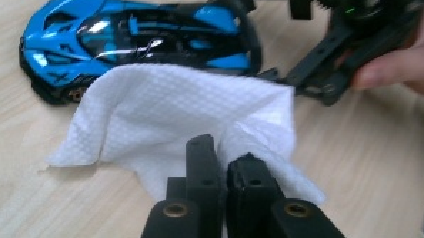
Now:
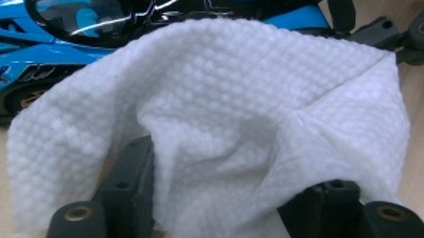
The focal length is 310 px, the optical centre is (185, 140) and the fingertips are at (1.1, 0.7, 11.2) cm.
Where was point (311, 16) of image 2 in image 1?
[240, 60]
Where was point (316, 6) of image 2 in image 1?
[244, 54]
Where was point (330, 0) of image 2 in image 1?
[252, 52]
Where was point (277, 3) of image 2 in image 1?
[221, 50]
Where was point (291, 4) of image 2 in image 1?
[230, 51]
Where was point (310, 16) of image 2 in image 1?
[240, 60]
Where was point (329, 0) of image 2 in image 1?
[251, 52]
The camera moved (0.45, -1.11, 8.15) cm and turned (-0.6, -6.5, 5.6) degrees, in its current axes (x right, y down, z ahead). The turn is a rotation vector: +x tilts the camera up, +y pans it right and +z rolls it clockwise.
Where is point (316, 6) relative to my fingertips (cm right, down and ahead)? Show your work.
Same point in image 1: (244, 54)
Lens distortion: small
With the camera's turn undone = (244, 54) rotated by (0.6, 6.5, -5.6) degrees = (272, 41)
Parallax in x = 272 - 316 = -44 px
Pixels from centre = 272 - 185 = 87 px
Depth = (focal length * move right - pixels from centre * move ahead) / parallax = (310 * 0.45 - 87 * 8.15) / (-44) = (139.5 - 709.05) / (-44) = -569.55 / (-44) = 12.9 cm
Right of the camera = (x - centre x) * depth / focal length = (316 - 185) * 12.9 / 310 = 5.5 cm
Down from the camera = (y - centre y) * depth / focal length = (6 - 140) * 12.9 / 310 = -5.6 cm
From the fingertips = (right, down, depth) - fingertips = (5.5, -5.6, 12.9) - (1.1, 0.7, 11.2) = (4.4, -6.3, 1.7) cm
Between the fingers? no
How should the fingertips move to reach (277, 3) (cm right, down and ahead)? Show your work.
Same point in image 1: (221, 50)
Lens distortion: small
With the camera's turn undone = (221, 50) rotated by (0.6, 6.5, -5.6) degrees = (248, 40)
Parallax in y = 40 - 3 = 37 px
Pixels from centre = 40 - 140 = -100 px
Depth = (focal length * move down - pixels from centre * move ahead) / parallax = (310 * (-1.11) - (-100) * 8.15) / 37 = (-344.1 - (-815)) / 37 = 470.9 / 37 = 12.7 cm
Right of the camera = (x - centre x) * depth / focal length = (277 - 185) * 12.7 / 310 = 3.8 cm
Down from the camera = (y - centre y) * depth / focal length = (3 - 140) * 12.7 / 310 = -5.6 cm
From the fingertips = (right, down, depth) - fingertips = (3.8, -5.6, 12.7) - (1.1, 0.7, 11.2) = (2.7, -6.3, 1.5) cm
Between the fingers? no
